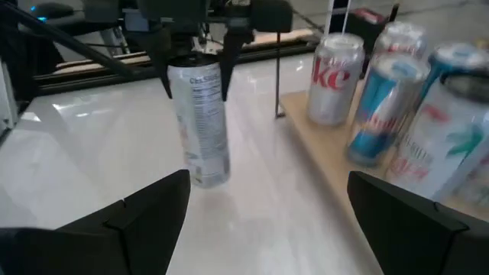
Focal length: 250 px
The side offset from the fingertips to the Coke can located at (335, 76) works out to 4 inches to the right.
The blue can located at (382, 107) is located 8 inches from the end effector's fingertips.
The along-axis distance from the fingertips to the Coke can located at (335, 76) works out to 9 inches.
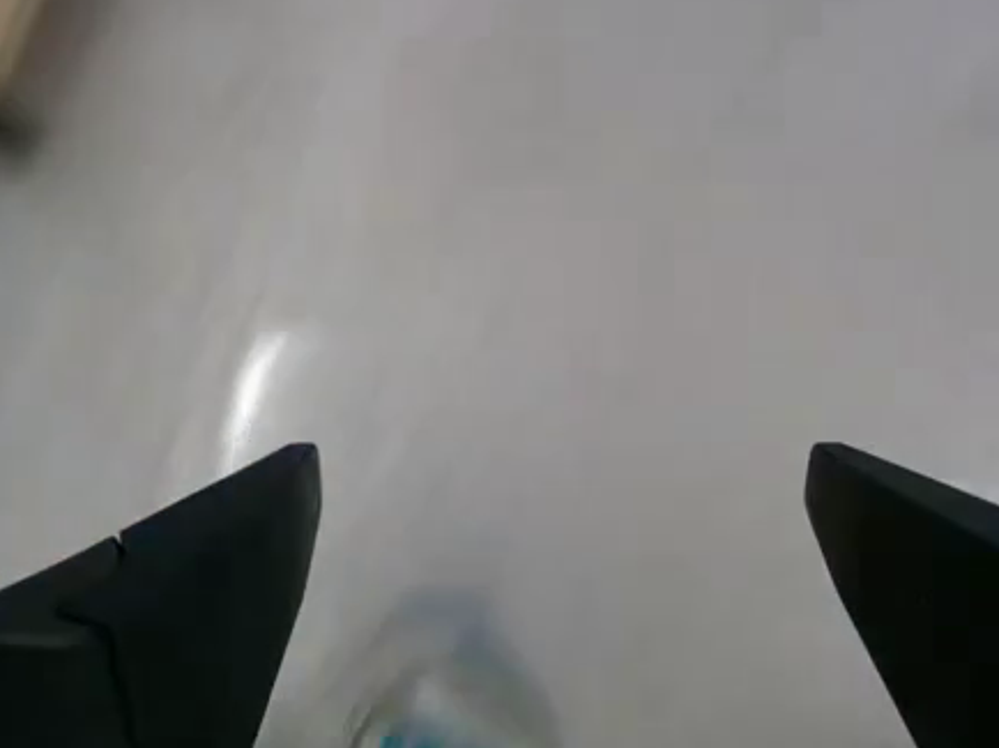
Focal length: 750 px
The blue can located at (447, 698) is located 11 inches from the end effector's fingertips.
